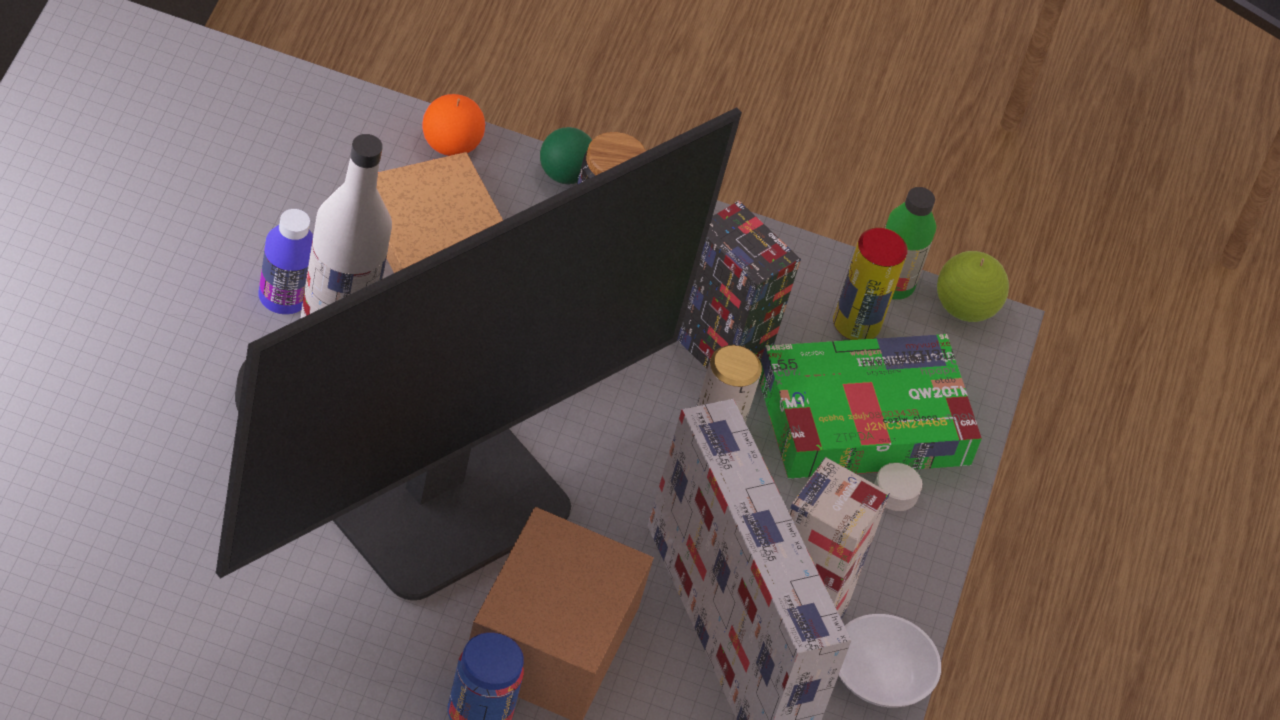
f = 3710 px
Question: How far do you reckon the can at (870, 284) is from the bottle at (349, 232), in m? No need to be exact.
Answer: roughly 0.6 m

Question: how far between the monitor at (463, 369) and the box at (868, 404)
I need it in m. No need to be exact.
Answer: roughly 0.5 m

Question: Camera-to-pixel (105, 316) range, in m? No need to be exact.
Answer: roughly 3.8 m

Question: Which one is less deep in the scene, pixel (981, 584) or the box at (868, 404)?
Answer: the box at (868, 404)

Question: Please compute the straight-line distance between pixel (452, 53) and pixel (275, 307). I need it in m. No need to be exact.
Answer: roughly 1.5 m

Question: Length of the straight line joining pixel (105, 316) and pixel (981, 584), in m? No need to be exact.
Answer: roughly 1.5 m

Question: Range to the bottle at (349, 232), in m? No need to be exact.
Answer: roughly 3.7 m

